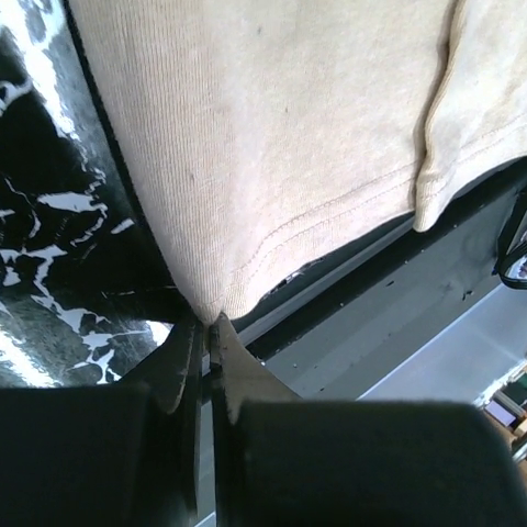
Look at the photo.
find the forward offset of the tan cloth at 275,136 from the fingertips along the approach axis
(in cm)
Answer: 2.7 cm
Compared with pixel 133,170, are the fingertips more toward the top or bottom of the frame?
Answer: Bottom
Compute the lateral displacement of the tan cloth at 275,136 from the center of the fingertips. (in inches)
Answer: Right: 0.8 in
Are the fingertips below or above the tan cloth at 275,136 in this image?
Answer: Below
